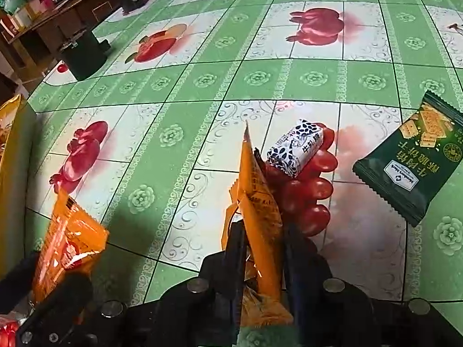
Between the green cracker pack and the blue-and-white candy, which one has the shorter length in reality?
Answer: blue-and-white candy
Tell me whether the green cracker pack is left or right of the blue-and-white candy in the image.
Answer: right
